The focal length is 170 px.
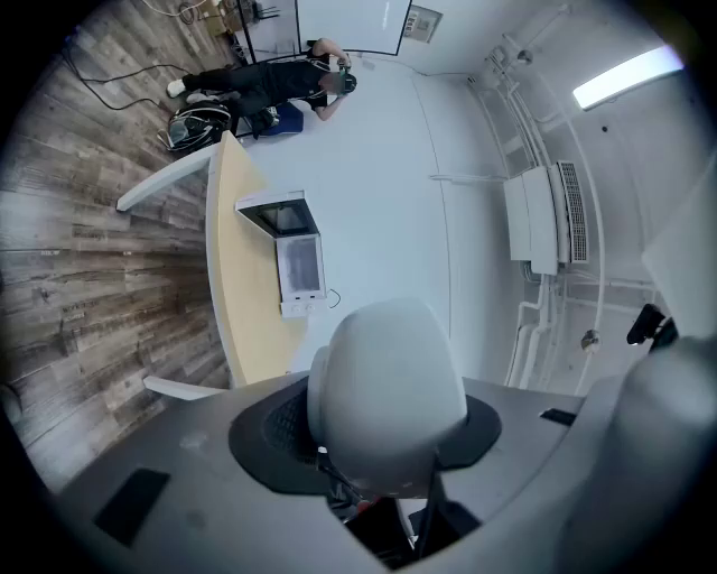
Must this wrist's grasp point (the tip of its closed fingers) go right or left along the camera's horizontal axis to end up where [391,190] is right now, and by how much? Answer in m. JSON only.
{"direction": "right", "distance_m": 0.251}

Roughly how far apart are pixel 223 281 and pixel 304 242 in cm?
48.5

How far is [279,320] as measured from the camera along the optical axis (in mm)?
767

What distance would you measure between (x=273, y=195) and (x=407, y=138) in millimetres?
1561

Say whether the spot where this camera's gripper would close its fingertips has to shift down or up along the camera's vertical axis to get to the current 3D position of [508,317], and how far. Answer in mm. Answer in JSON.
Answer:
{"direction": "down", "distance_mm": 342}

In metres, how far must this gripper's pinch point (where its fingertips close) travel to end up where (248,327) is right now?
0.53

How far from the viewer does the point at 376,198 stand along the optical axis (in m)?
1.32

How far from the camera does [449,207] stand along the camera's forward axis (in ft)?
4.62

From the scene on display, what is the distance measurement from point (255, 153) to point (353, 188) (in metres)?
0.98

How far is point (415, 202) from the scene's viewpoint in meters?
1.36

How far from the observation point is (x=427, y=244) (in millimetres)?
1427

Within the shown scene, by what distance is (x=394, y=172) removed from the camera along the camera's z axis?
4.294 feet

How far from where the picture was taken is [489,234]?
1494 mm

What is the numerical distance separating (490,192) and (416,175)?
2.995ft

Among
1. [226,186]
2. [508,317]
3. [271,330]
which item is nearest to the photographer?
[226,186]

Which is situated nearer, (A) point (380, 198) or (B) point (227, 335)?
(B) point (227, 335)

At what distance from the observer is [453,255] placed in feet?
4.82

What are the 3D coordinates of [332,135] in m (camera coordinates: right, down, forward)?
(-0.260, -1.342, 1.203)

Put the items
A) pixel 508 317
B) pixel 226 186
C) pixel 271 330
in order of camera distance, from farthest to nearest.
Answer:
pixel 508 317 > pixel 271 330 > pixel 226 186

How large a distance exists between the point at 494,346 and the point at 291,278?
230.7 centimetres

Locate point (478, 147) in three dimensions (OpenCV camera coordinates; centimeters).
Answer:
(132.0, -155.3, 135.0)

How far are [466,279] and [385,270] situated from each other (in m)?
0.84

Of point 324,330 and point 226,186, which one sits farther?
point 324,330

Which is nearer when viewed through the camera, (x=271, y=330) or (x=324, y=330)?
(x=271, y=330)

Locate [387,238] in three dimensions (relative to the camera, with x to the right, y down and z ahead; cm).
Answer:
(21.5, -39.5, 137.8)

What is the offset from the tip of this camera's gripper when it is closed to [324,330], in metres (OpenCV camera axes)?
(-0.328, 0.335, 1.306)

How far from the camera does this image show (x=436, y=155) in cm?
132.3
